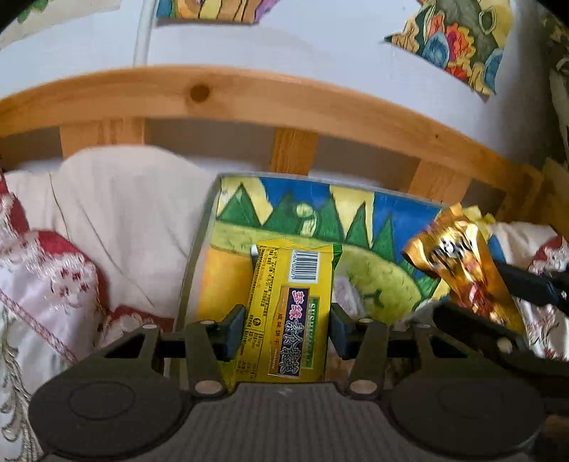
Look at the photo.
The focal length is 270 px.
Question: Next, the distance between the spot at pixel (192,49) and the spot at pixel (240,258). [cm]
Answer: 25.4 cm

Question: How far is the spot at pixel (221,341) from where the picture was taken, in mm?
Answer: 95 mm

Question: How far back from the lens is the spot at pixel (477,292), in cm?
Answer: 13.1 cm

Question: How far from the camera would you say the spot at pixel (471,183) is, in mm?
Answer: 340 mm

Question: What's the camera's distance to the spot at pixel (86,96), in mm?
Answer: 185 mm

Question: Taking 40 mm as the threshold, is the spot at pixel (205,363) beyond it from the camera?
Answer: yes

